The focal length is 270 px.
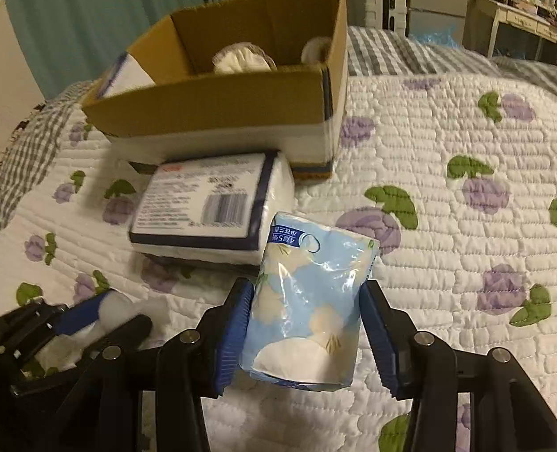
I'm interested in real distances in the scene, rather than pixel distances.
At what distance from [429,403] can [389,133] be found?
23.8 cm

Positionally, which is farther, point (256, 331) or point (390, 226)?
point (390, 226)

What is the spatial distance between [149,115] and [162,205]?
0.068 m

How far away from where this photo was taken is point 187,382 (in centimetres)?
5.8

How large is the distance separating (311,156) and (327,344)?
0.444ft

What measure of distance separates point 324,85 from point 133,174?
0.253 meters

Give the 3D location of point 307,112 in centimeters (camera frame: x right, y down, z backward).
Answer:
(1.7, -6.9, -15.5)

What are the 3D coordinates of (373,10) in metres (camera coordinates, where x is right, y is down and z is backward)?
(0.507, -1.237, -1.133)

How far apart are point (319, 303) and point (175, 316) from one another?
0.456ft

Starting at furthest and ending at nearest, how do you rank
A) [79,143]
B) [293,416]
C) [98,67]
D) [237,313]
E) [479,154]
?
[98,67]
[79,143]
[479,154]
[293,416]
[237,313]

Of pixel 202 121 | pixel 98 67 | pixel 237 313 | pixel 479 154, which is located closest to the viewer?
pixel 237 313

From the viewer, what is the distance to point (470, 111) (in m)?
0.208

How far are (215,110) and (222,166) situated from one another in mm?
41

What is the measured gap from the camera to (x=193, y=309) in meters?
0.197

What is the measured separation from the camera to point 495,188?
179mm

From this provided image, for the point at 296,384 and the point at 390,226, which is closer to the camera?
the point at 296,384

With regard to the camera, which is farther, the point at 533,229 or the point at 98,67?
the point at 98,67

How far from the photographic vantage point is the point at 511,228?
161 mm

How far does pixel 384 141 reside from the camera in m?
0.230

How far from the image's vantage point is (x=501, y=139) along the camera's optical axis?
0.188 meters

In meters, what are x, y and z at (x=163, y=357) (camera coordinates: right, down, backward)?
(-0.033, 0.037, -0.067)

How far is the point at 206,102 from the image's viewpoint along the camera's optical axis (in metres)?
0.158

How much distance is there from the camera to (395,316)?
82 millimetres
